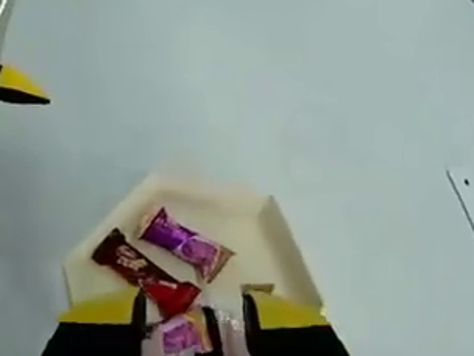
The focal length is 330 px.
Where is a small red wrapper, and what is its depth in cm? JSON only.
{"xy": [173, 295], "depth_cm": 26.0}
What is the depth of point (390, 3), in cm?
56.1
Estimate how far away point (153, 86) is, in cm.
40.8
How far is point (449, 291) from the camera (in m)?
0.267
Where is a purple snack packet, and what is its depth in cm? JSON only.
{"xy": [205, 255], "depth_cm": 27.6}
